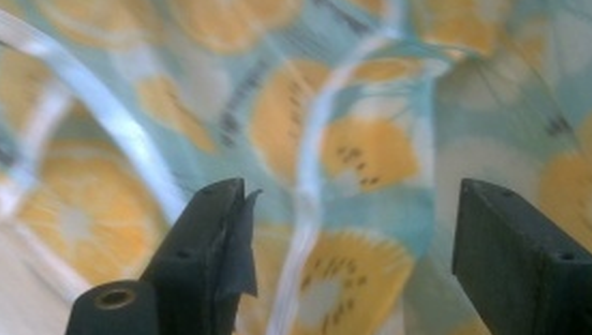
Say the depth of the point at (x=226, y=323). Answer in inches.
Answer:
About 3 inches.
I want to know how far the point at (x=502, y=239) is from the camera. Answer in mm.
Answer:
It's about 83 millimeters away.
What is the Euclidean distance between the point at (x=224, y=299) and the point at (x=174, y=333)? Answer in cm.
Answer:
About 1 centimeter.
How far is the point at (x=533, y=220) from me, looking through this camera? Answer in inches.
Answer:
3 inches or so.
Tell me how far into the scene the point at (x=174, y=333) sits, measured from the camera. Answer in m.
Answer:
About 0.07 meters from the camera.
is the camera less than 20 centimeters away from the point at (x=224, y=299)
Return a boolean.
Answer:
True
